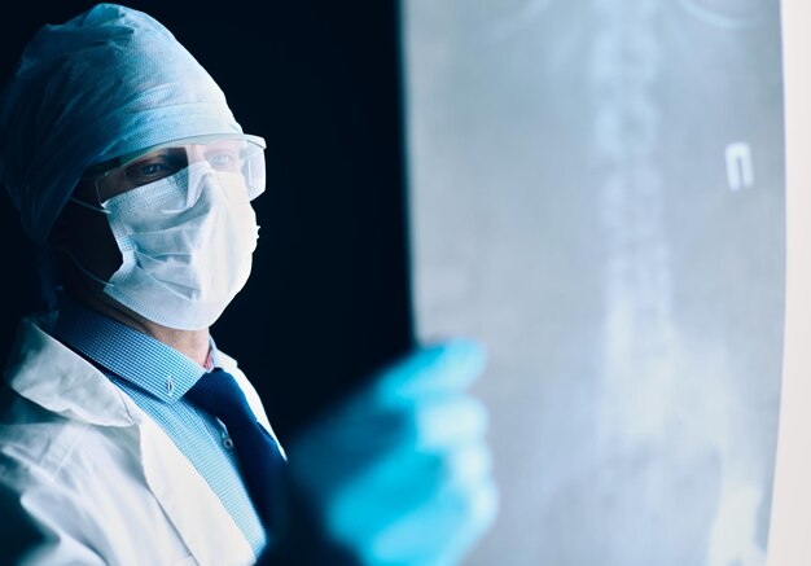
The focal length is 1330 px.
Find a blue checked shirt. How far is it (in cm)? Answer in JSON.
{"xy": [163, 402], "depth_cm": 106.9}
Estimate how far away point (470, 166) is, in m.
0.754
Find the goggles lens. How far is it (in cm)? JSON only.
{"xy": [185, 156], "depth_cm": 108.9}
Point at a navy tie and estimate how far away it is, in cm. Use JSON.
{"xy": [246, 444], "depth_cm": 108.8}
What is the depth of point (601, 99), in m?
0.819
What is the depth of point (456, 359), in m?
0.725
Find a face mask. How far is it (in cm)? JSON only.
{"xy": [183, 246], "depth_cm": 107.7}
